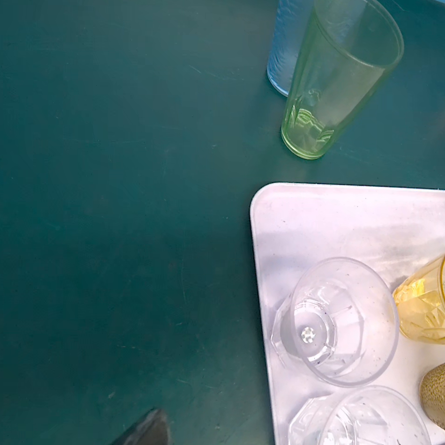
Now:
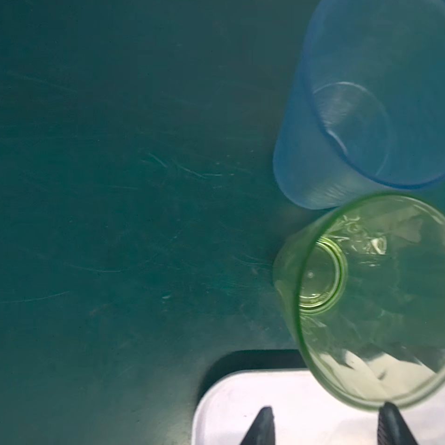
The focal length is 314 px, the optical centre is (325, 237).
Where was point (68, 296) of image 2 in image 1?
[148, 140]
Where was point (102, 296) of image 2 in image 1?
[171, 141]
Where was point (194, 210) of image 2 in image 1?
[223, 96]
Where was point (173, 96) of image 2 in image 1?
[200, 36]
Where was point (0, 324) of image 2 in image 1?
[102, 154]
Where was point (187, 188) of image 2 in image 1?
[217, 84]
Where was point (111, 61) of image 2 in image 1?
[159, 17]
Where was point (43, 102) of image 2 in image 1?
[120, 34]
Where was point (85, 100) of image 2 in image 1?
[146, 35]
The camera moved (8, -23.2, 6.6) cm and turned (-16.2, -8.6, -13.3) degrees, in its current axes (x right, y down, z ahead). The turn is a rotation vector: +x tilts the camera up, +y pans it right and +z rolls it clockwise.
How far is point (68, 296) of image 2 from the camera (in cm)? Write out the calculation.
Same point in image 1: (148, 140)
Lens distortion: small, but non-square pixels can throw off triangulation
Estimated depth: about 20.7 cm
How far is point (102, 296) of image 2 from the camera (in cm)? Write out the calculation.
Same point in image 1: (171, 141)
Lens distortion: small, but non-square pixels can throw off triangulation
Estimated depth: about 21.2 cm
